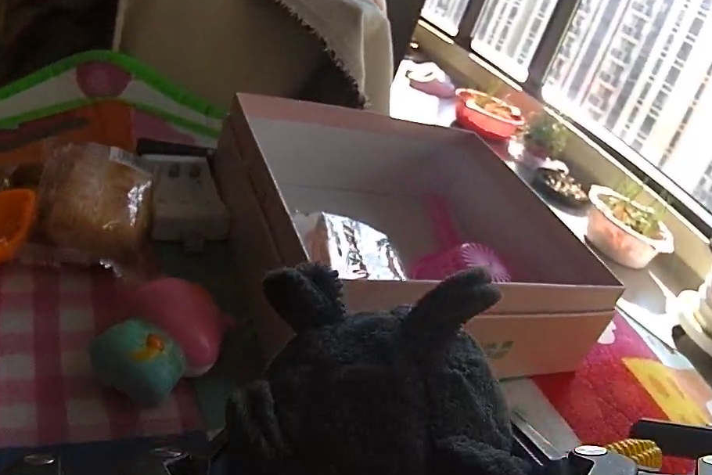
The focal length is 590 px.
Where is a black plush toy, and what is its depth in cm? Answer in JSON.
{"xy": [372, 458], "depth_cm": 10.2}
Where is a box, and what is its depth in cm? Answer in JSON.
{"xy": [289, 159], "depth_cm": 40.3}
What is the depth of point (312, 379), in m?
0.112
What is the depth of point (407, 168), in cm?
45.1
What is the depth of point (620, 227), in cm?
183.1
